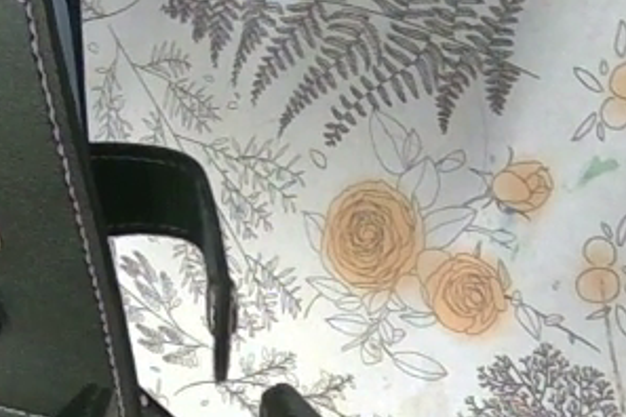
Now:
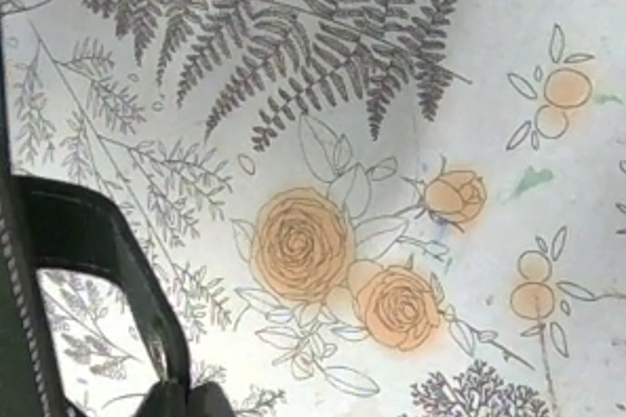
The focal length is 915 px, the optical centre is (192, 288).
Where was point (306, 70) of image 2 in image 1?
[377, 68]
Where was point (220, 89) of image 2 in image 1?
[293, 88]
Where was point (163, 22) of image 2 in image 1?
[238, 25]
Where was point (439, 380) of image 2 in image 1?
[505, 363]
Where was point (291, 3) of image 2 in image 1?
[364, 5]
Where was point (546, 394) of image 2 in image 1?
[612, 375]
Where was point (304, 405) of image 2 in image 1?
[373, 389]
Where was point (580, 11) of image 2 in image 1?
out of view
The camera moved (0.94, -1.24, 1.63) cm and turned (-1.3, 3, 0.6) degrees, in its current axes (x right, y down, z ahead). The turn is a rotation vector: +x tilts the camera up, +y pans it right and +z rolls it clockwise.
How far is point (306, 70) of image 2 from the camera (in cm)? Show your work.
In image 1: (377, 68)
Lens distortion: small
Corrected for the turn = (377, 68) rotated by (1.3, -3, -0.6) degrees = (326, 46)
Parallax in y = 46 - 70 = -24 px
Pixels from centre = 46 - 288 = -242 px
Depth = (focal length · move down - pixels from centre · move ahead) / parallax = (915 · (-1.24) - (-242) · 1.63) / (-24) = (-1134.6 - (-394.46)) / (-24) = -740.14 / (-24) = 30.8 cm
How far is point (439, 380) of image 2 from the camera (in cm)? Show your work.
In image 1: (505, 363)
Lens distortion: small
Corrected for the turn = (505, 363) rotated by (1.3, -3, -0.6) degrees = (453, 338)
Parallax in y = 338 - 380 = -42 px
Pixels from centre = 338 - 288 = 50 px
Depth = (focal length · move down - pixels from centre · move ahead) / parallax = (915 · (-1.24) - 50 · 1.63) / (-42) = (-1134.6 - 81.5) / (-42) = -1216.1 / (-42) = 29.0 cm
